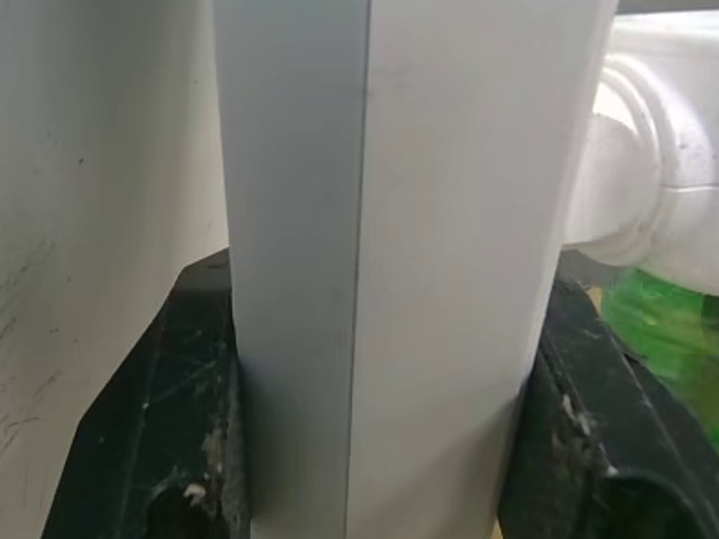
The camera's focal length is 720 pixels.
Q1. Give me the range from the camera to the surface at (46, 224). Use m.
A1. I'd estimate 0.097 m.

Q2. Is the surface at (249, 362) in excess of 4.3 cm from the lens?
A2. yep

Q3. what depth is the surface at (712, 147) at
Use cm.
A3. Approximately 9.9 cm.

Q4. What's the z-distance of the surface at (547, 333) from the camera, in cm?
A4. Its depth is about 7.2 cm.

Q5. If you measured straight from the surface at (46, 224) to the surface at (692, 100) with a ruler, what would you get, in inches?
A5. Estimated: 3.5 in.

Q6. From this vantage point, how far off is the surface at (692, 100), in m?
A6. Depth: 0.098 m.

